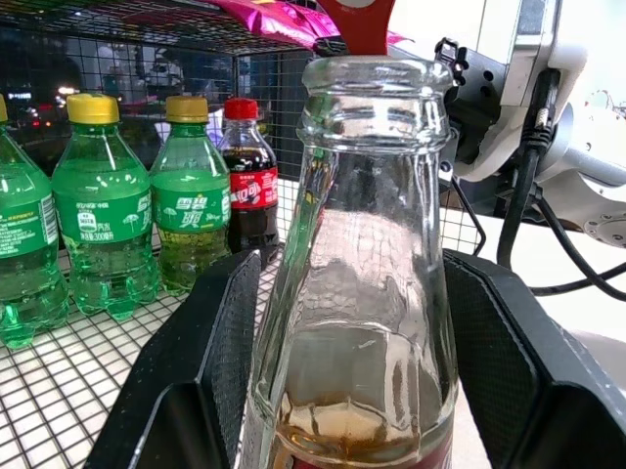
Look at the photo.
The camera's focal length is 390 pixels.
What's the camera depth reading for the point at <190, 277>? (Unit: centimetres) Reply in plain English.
The point at <190, 277> sits 32.4 centimetres from the camera.
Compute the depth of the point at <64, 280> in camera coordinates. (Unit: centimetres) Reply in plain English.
The point at <64, 280> is at a depth of 27.5 centimetres.
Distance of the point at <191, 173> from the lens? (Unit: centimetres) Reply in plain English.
The point at <191, 173> is at a depth of 29.5 centimetres.
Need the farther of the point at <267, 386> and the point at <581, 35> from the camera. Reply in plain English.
Ranking the point at <267, 386> and the point at <581, 35> by depth, the farther comes out as the point at <581, 35>.
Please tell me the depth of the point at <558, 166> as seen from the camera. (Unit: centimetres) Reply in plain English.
The scene depth at the point at <558, 166> is 21.0 centimetres.
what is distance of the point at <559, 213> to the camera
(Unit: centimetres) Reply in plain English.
The estimated depth of the point at <559, 213> from the camera is 23.9 centimetres.
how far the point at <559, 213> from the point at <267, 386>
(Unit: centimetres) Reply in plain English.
Measured point to point, the point at <559, 213> and the point at <267, 386> are 22.7 centimetres apart.
